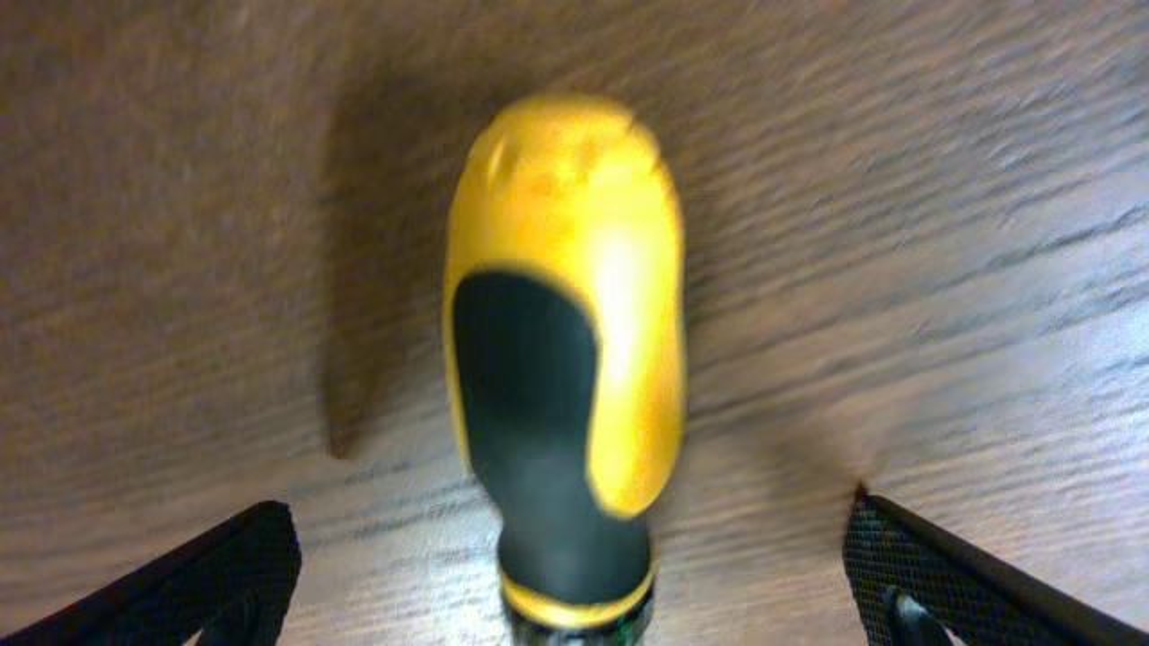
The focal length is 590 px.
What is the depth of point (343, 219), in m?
0.091
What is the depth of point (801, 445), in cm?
9.4
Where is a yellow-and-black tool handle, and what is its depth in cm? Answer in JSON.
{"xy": [564, 234], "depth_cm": 5.8}
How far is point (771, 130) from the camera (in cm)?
7.9
